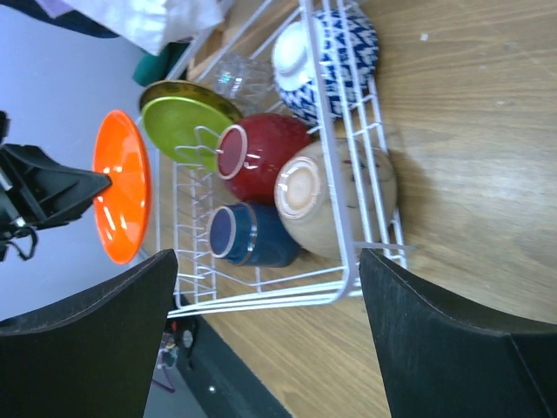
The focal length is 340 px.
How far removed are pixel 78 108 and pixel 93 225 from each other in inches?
10.40

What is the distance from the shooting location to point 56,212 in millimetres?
376

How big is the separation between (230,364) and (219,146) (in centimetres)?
30.8

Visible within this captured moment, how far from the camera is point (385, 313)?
111mm

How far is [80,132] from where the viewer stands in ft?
2.399

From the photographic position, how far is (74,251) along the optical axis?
78.2cm

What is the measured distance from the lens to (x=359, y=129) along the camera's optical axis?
0.342 metres

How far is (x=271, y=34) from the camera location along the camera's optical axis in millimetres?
406

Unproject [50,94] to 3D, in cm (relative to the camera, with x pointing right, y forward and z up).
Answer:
(-46.8, 68.4, 23.6)

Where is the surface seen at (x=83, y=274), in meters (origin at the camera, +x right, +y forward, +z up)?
(-0.470, 0.806, -0.152)

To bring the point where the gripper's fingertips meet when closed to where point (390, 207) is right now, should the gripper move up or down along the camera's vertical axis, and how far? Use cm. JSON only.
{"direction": "up", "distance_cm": 2.2}

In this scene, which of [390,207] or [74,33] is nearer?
[390,207]

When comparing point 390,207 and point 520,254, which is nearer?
point 520,254

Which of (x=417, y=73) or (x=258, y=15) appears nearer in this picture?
(x=417, y=73)

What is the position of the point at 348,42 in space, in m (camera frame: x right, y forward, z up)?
(0.058, 0.293, 0.145)

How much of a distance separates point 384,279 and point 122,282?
8.2 cm

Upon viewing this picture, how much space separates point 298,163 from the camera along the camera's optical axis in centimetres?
28.6

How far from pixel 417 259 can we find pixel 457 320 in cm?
22.8

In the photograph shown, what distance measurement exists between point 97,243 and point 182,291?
0.324 metres

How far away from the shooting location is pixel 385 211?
0.266 m

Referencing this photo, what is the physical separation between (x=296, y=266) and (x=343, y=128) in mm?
161

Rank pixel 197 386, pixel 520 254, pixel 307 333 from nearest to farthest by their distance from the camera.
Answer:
pixel 520 254
pixel 307 333
pixel 197 386

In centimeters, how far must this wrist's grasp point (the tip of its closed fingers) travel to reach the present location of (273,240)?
17.6

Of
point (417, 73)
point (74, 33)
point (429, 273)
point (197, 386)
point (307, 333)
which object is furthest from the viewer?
point (74, 33)

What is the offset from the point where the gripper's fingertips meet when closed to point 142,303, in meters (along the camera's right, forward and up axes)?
(-0.039, -0.038, -0.011)

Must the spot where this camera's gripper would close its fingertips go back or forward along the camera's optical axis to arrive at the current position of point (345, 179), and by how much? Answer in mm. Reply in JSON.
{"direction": "forward", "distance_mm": 109}

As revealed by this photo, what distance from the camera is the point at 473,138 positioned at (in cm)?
25.7
